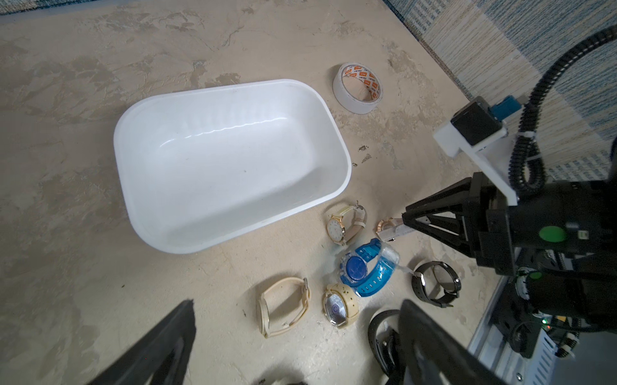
[INFO] end effector centering move for the tape roll at (x=352, y=70) (m): right 0.102, then up 0.088
[INFO] the black watch left/right of gripper: right
[INFO] depth of the black watch (m): 0.308
